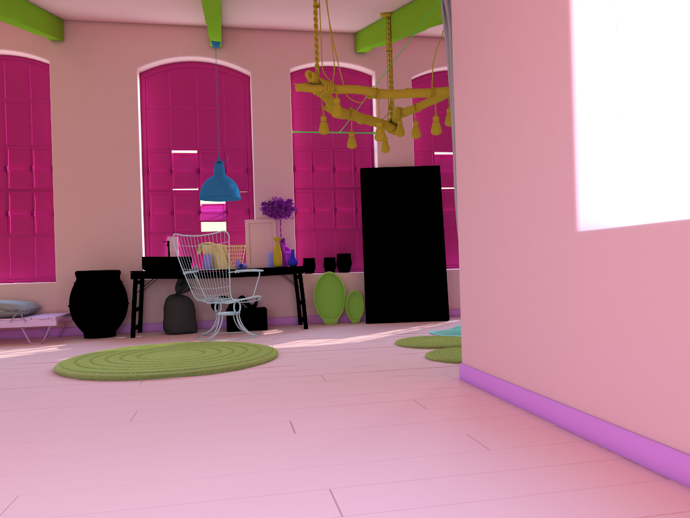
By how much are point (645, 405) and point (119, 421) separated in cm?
255

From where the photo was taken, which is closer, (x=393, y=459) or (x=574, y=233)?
(x=393, y=459)

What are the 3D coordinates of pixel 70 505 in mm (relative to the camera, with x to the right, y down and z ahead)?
(-954, 832, 2077)

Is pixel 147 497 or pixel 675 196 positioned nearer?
pixel 147 497

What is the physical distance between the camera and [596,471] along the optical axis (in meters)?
2.25

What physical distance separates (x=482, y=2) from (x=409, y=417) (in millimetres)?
2477

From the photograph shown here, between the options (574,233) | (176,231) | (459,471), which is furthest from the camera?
(176,231)

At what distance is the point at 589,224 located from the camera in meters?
2.72

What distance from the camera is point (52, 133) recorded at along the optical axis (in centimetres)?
778

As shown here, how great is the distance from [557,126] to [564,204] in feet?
1.22

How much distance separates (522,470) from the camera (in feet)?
7.51

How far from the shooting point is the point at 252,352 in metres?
5.33

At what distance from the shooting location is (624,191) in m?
2.84

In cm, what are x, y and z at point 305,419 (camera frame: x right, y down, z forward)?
(-21, 81, 313)

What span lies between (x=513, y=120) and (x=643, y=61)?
2.22ft

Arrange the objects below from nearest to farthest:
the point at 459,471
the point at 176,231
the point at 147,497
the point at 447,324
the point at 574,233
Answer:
the point at 147,497 < the point at 459,471 < the point at 574,233 < the point at 447,324 < the point at 176,231

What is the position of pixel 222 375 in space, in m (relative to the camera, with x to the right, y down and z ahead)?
(-0.93, 0.83, 4.54)

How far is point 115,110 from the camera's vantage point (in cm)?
793

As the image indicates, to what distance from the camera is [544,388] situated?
3.02 metres

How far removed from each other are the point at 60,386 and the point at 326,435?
2.42 meters

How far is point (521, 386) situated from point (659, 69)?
5.69 feet

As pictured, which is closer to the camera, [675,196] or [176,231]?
[675,196]

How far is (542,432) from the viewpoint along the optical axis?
2.79 meters
